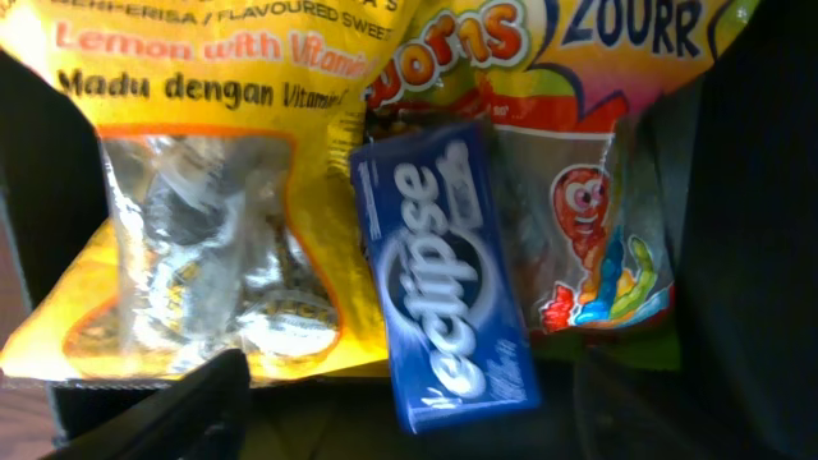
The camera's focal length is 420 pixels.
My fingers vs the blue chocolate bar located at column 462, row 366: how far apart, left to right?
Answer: right: 1.5 cm
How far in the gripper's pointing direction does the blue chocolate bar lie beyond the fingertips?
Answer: 1.2 cm
